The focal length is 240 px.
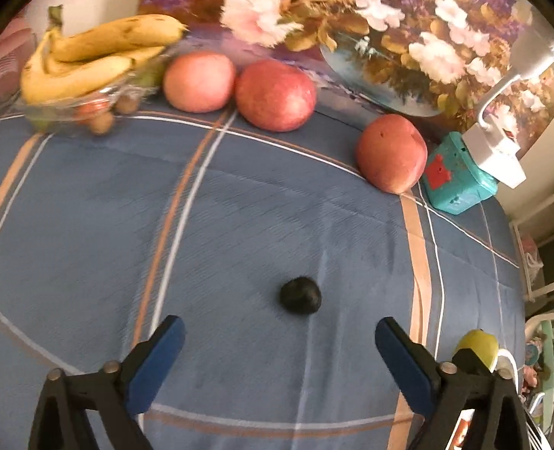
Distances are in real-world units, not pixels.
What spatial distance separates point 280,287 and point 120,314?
0.109 m

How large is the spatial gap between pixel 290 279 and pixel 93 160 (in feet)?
0.640

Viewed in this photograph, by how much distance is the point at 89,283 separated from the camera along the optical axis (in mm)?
117

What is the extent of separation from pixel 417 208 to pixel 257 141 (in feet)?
0.611

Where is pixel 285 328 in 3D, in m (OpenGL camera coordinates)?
(0.005, -0.067, -0.142)

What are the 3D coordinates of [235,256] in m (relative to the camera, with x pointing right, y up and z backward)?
(-0.027, -0.021, -0.154)

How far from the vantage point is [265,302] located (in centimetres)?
14.6

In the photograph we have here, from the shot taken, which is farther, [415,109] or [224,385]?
[415,109]

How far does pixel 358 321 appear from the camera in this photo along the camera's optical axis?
0.510ft

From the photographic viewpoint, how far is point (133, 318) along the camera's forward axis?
0.118 meters

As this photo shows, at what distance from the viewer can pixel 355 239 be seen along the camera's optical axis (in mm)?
185

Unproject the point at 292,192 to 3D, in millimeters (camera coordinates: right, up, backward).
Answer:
(12, 27, -189)

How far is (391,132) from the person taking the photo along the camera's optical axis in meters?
0.186

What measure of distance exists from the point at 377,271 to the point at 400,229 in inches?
2.32

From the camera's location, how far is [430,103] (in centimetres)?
21.8

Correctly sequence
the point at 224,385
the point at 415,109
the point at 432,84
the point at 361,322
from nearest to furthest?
the point at 224,385
the point at 361,322
the point at 432,84
the point at 415,109

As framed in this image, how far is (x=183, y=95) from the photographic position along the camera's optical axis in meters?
0.182

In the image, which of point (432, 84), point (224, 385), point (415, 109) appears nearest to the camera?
point (224, 385)

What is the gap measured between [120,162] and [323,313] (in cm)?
19.9

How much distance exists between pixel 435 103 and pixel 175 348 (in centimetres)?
34.6

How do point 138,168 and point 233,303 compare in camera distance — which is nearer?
point 233,303

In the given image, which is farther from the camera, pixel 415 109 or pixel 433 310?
pixel 415 109

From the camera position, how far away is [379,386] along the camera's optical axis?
0.136m
